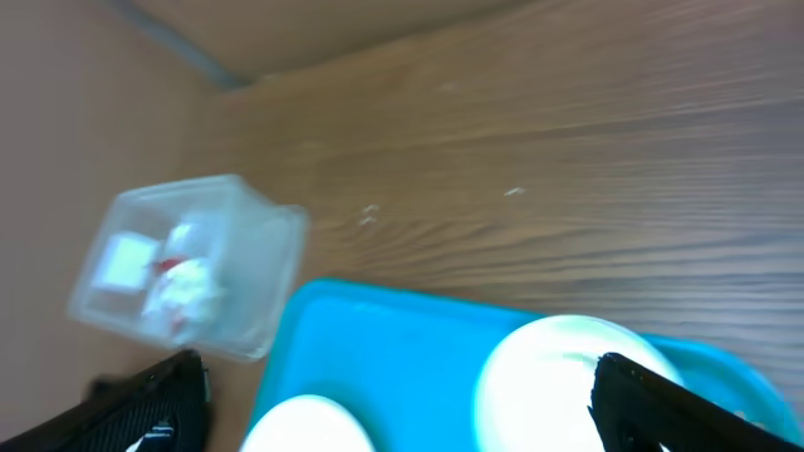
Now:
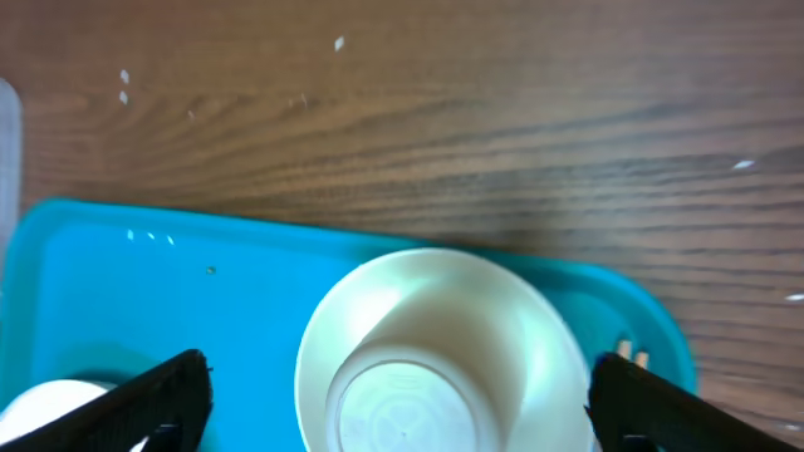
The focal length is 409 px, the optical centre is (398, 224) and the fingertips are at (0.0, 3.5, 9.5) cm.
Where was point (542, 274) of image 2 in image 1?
[659, 350]
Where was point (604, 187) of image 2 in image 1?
[712, 292]
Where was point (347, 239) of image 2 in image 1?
[513, 315]
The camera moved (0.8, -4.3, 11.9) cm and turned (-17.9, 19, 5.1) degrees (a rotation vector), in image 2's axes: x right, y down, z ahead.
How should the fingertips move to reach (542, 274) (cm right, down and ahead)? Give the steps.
In image 1: (659, 350)
Lens distortion: small
Corrected for the turn = (659, 350) rotated by (17.9, -19, -5.1) degrees = (494, 196)
Disparity in y = 196 − 274 = -78 px
Pixels from centre = 196 − 224 = -28 px
Depth = (focal length × move down − pixels from centre × move ahead) / disparity = (409 × (-4.3) − (-28) × 11.9) / (-78) = (-1758.7 − (-333.2)) / (-78) = -1425.5 / (-78) = 18.3 cm
Right of the camera = (x − centre x) × depth / focal length = (542 − 398) × 18.3 / 409 = 6.4 cm
Down from the camera = (y − centre y) × depth / focal length = (274 − 224) × 18.3 / 409 = 2.2 cm
From the fingertips = (right, down, depth) − fingertips = (6.4, 2.2, 18.3) − (0.0, 3.5, 9.5) = (6.4, -1.3, 8.8) cm
Between the fingers? no
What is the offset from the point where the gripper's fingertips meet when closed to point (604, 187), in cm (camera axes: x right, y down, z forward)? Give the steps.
In image 1: (712, 292)
Lens distortion: small
Corrected for the turn = (712, 292) rotated by (17.9, -19, -5.1) degrees = (534, 143)
Disparity in x = 534 − 604 = -70 px
Pixels from centre = 534 − 398 = 136 px
Depth = (focal length × move right − pixels from centre × move ahead) / disparity = (409 × 0.8 − 136 × 11.9) / (-70) = (327.2 − 1618.4) / (-70) = -1291.2 / (-70) = 18.4 cm
Right of the camera = (x − centre x) × depth / focal length = (604 − 398) × 18.4 / 409 = 9.3 cm
Down from the camera = (y − centre y) × depth / focal length = (187 − 224) × 18.4 / 409 = -1.7 cm
From the fingertips = (right, down, depth) − fingertips = (9.3, -1.7, 18.4) − (0.0, 3.5, 9.5) = (9.3, -5.2, 8.9) cm
Between the fingers? no
